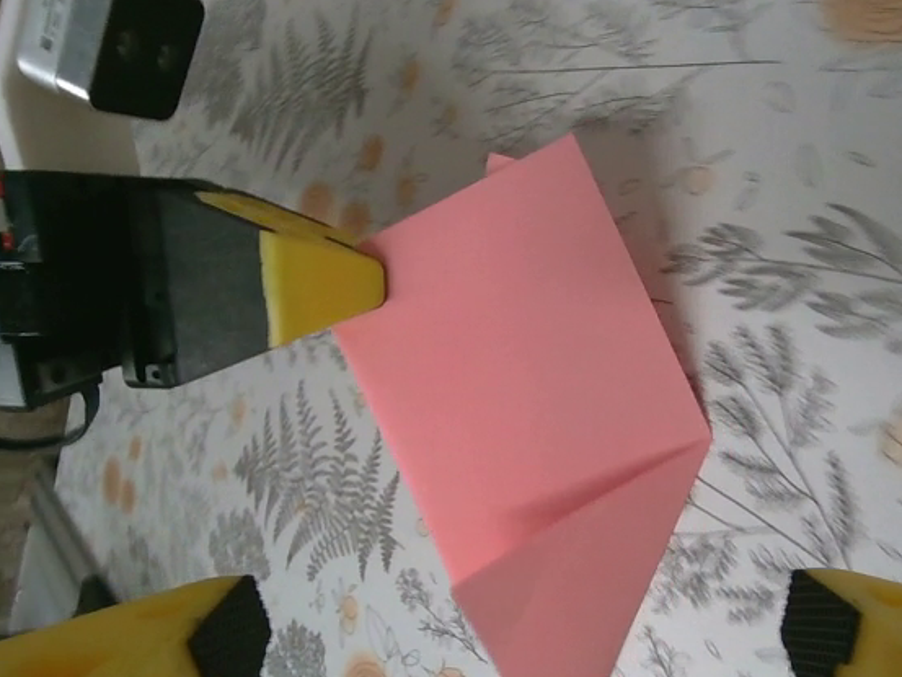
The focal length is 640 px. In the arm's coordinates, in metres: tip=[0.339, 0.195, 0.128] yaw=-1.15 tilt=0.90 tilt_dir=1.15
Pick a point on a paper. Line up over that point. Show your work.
Paper: at (516, 364)
Where the gripper would land: (786, 536)
Gap right in the picture ≈ -0.067 m
Gap up in the picture ≈ 0.053 m
Picture right, in the arm's axes = (cos(yaw), sin(yaw)) = (cos(-1.15), sin(-1.15)) = (0.408, -0.913)
Picture up, in the arm's axes = (-sin(yaw), cos(yaw)) = (0.913, 0.408)
Move = gap right × picture right + gap up × picture up = -0.067 × (0.408, -0.913) + 0.053 × (0.913, 0.408) = (0.021, 0.083) m
Target = tip + move = (0.339, 0.195) + (0.021, 0.083) = (0.360, 0.278) m
Length of the move = √(0.021² + 0.083²) = 0.086 m
Lined up before moving (within 0.02 m)? 0.086 ≥ 0.02, so no
